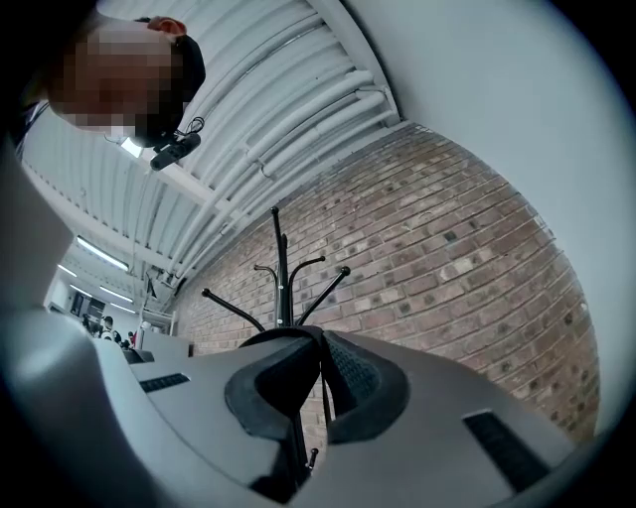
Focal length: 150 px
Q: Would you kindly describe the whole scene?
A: This is a wide, fisheye-style indoor view with dark rounded corners, showing a black stand with curved arms in front of a wall. A person with a blurred face leans in at the upper left beneath a white ceiling with pipes, and a smooth grey object with black parts fills the foreground. Strip lights and more of the room can be seen in the distance on the left.
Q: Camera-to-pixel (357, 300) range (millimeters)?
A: 541
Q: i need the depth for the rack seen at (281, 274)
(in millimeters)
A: 416
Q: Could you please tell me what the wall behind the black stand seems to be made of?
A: Brick.
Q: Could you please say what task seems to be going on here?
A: It isn't clear; no definite task is visible.
